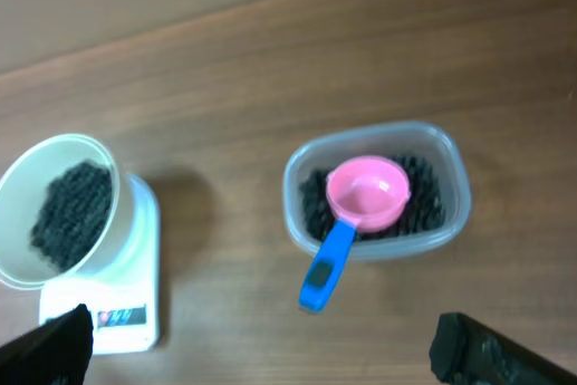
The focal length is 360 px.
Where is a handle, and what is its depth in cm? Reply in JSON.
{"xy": [330, 259], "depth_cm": 30.4}
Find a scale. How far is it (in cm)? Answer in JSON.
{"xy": [117, 291], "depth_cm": 41.7}
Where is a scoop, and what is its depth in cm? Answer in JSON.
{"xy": [367, 183], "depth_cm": 36.7}
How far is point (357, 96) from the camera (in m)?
0.45
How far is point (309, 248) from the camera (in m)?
0.33
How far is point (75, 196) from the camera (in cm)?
43.4
